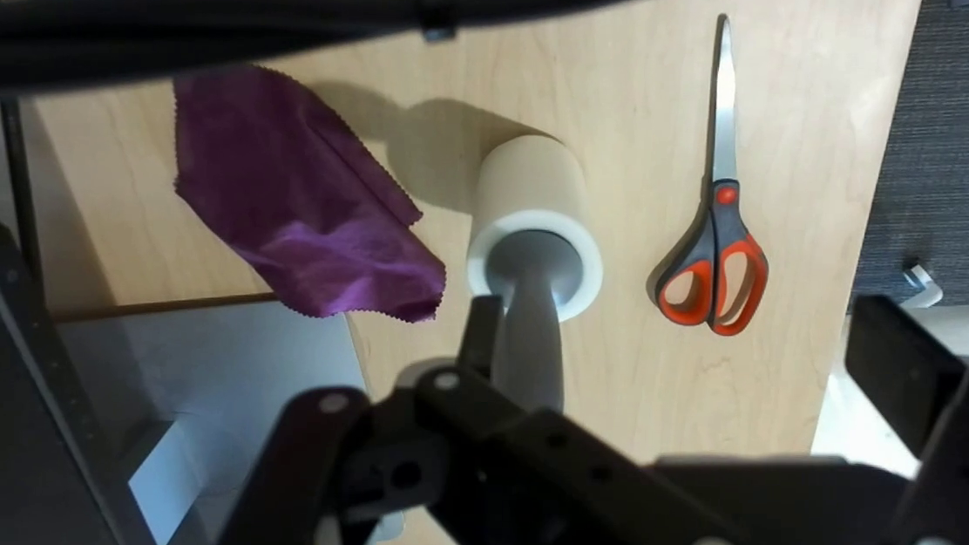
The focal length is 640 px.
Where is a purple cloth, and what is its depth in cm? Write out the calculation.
Pixel: (284, 184)
Endpoints: (243, 257), (360, 142)
Size in pixels = √((360 − 243)² + (257 − 142)²) = 164 px
Real size ≈ 10.5 cm
Distance = focal length × real size ÷ size in pixels = 640 × 10.5 ÷ 164 = 41.0 cm
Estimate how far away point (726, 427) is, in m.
0.51
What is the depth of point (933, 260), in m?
1.36
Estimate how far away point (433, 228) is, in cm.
41.0
